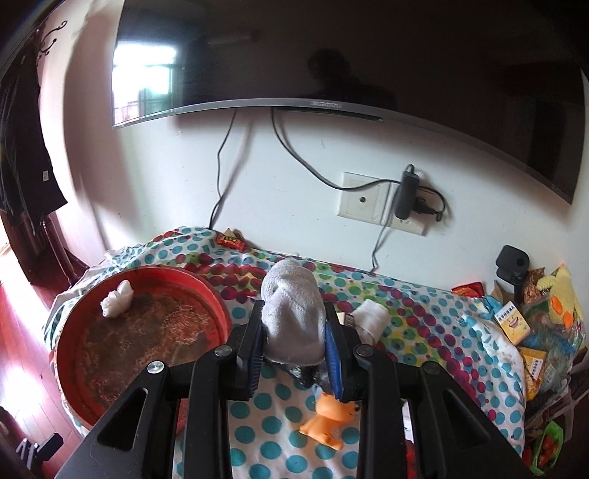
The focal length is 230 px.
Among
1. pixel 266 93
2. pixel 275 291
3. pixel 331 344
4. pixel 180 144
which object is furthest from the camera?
pixel 180 144

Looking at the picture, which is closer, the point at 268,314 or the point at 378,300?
the point at 268,314

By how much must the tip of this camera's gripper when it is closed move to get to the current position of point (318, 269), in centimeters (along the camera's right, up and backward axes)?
(5.1, -0.2, -33.8)

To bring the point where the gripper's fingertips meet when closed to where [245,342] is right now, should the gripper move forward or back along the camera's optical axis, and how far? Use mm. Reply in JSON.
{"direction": "back", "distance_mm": 50}

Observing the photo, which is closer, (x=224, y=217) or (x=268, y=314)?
(x=268, y=314)

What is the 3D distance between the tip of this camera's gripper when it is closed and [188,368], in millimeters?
73

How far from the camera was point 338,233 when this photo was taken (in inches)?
17.49

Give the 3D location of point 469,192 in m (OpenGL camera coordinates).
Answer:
(0.322, 0.105, -0.313)

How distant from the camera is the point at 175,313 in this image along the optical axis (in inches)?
13.42

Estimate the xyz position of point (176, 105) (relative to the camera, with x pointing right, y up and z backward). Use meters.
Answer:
(-0.195, 0.240, -0.283)

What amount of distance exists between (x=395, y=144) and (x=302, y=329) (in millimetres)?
349

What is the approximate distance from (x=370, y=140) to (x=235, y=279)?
0.35m

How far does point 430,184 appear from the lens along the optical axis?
1.100ft

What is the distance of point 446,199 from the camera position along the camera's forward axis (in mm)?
338

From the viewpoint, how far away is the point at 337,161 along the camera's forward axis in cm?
36.9

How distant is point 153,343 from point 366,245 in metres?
0.43

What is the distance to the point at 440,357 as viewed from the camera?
289 millimetres

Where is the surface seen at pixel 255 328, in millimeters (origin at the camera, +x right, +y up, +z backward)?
(-16, -33, -91)

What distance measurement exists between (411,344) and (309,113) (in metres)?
0.42

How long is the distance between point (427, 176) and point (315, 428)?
0.40 meters

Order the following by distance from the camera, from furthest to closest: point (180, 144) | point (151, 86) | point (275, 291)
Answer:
point (180, 144) > point (151, 86) > point (275, 291)

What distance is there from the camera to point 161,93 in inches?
10.78

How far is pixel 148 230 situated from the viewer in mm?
625

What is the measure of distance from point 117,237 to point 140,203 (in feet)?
1.00

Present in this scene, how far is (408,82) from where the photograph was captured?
0.19m

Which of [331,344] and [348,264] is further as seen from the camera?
[348,264]

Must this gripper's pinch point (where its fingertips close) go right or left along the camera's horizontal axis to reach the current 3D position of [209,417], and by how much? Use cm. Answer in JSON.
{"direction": "left", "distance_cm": 2.3}
